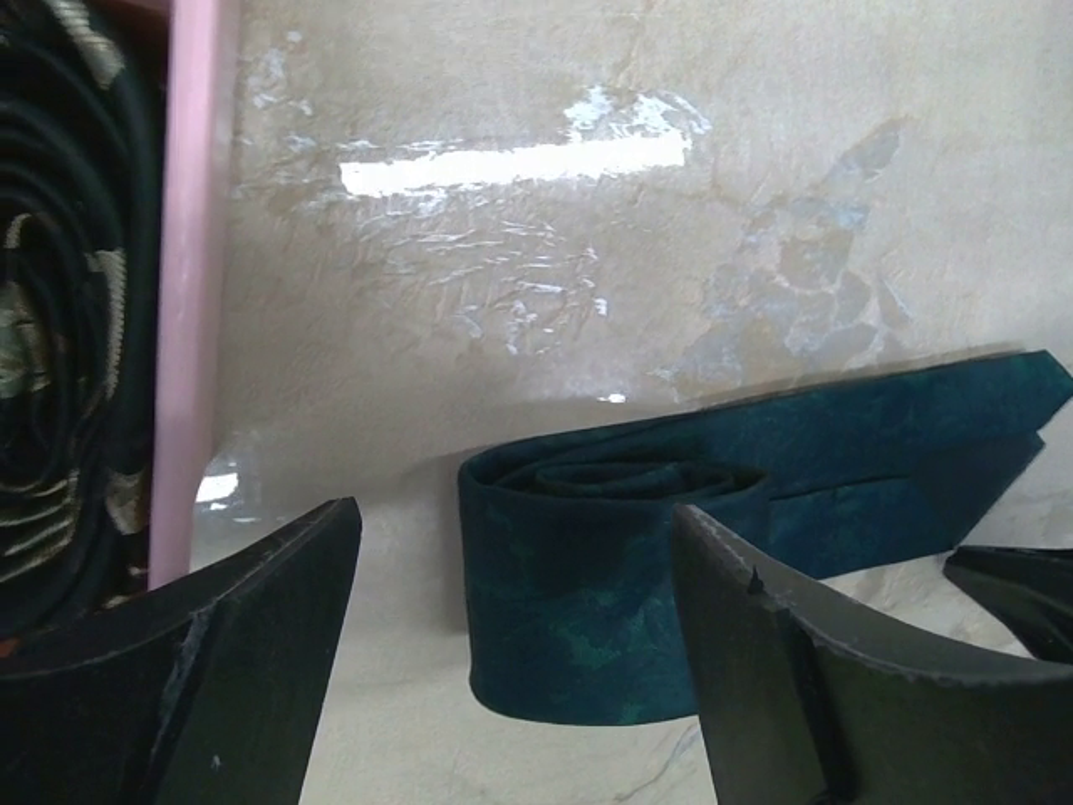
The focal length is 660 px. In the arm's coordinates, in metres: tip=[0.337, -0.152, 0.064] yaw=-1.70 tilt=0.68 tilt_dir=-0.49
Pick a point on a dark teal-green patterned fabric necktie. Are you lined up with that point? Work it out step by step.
Dark teal-green patterned fabric necktie: pixel (847, 477)
Going straight down, the gripper lands at: (489, 482)
Error right in the picture ≈ 0.138 m
Error up in the picture ≈ -0.019 m
Picture right, in the arm's axes = (cos(yaw), sin(yaw)) = (cos(-1.70), sin(-1.70)) = (-0.129, -0.992)
Picture up, in the arm's axes = (-sin(yaw), cos(yaw)) = (0.992, -0.129)
Move = error right × picture right + error up × picture up = 0.138 × (-0.129, -0.992) + (-0.019) × (0.992, -0.129) = (-0.037, -0.134) m
Goal = tip + move = (0.337, -0.152) + (-0.037, -0.134) = (0.300, -0.286) m
Length of the move = √((-0.037)² + (-0.134)²) = 0.139 m
Lined up (within 0.02 m)? 0.139 ≥ 0.02, so no
